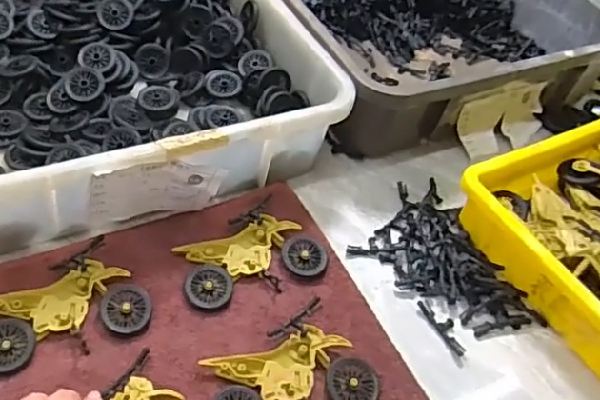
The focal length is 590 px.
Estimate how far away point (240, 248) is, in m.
0.48
